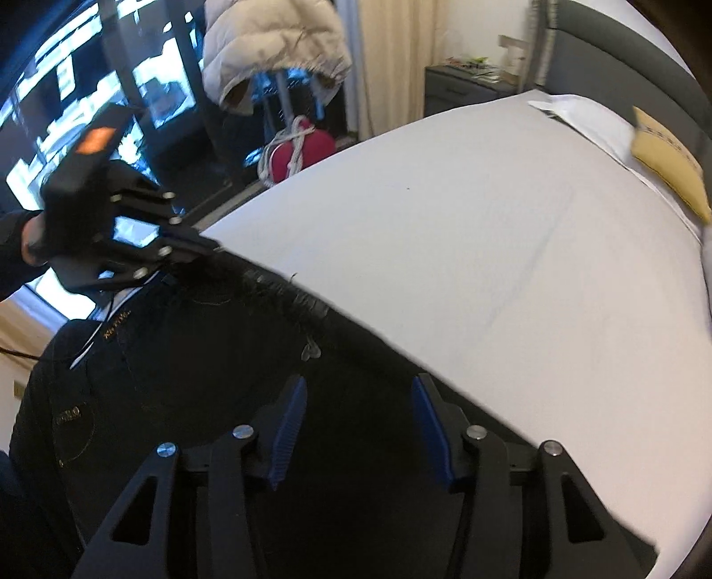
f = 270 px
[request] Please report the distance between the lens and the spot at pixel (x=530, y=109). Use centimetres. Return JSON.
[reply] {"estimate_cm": 58.4}
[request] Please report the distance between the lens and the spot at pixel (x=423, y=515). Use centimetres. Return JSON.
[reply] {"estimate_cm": 15.1}
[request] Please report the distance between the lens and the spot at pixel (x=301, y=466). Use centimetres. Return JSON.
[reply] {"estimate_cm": 17.3}
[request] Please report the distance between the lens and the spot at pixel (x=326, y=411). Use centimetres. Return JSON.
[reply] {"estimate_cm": 19.4}
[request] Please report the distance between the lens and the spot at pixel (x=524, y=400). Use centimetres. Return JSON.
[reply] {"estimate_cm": 19.2}
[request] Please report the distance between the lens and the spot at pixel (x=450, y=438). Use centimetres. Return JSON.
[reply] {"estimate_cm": 7.9}
